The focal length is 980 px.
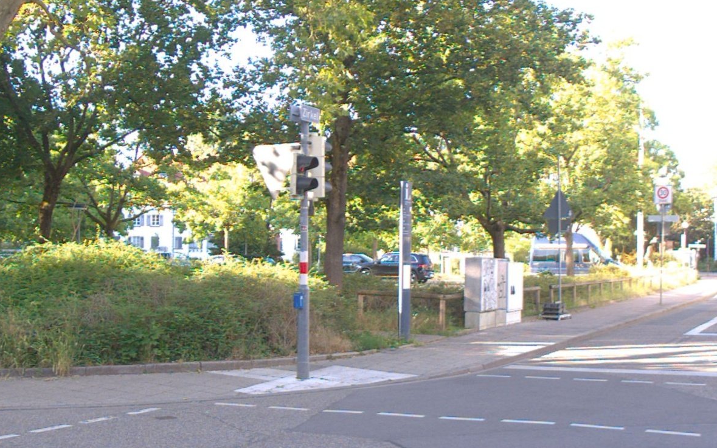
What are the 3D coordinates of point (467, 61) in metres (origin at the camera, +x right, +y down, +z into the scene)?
(2.38, -3.40, 21.80)

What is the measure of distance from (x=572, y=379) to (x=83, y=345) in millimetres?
6611

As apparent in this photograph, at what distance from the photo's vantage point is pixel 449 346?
17520mm

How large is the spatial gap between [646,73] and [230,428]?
1313 inches

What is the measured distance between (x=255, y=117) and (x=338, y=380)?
1089 cm

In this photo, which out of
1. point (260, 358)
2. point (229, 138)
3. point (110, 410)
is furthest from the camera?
point (229, 138)

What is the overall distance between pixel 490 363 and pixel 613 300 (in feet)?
63.6

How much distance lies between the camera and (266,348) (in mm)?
14287

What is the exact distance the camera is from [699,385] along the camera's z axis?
12618 mm

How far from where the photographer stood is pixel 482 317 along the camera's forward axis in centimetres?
2084

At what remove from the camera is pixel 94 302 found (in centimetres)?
1347

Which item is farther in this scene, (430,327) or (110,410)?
(430,327)

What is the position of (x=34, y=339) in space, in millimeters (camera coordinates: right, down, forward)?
(-4285, 1455, 12778)

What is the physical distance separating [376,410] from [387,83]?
1058cm

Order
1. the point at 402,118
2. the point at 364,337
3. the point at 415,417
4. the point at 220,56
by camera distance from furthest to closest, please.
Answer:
the point at 220,56, the point at 402,118, the point at 364,337, the point at 415,417

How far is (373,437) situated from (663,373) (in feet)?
21.4

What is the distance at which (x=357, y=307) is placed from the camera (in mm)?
21654

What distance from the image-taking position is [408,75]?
881 inches

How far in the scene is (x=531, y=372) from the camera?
1415cm

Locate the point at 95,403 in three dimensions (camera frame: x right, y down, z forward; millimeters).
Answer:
(-2979, 1941, 10924)

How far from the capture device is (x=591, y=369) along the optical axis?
14601mm

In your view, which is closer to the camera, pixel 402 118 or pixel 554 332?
pixel 554 332
